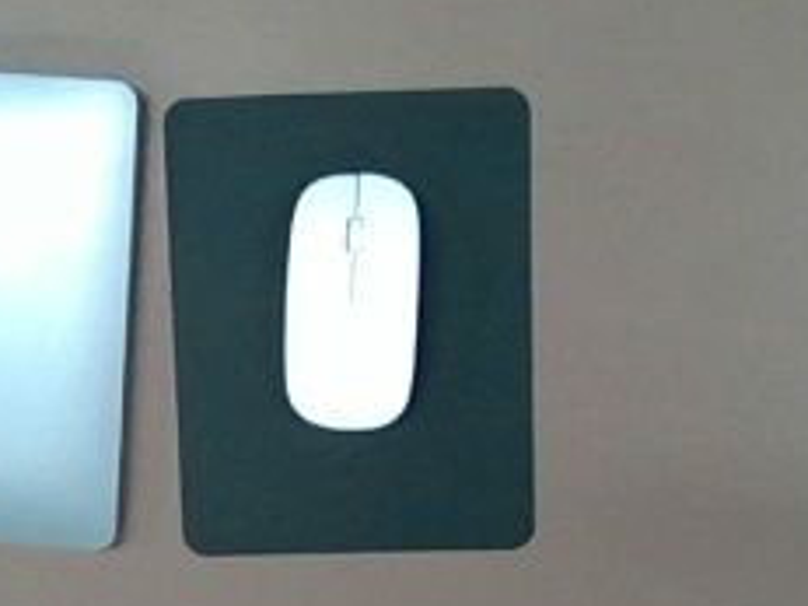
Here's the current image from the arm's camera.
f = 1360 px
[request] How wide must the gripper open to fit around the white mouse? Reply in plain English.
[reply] The width of the white mouse is 59 mm.
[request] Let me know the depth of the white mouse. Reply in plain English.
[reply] Measured from the camera, the white mouse is 600 mm away.
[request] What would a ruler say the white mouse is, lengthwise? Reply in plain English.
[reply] In real life, the white mouse is about 112 mm long.
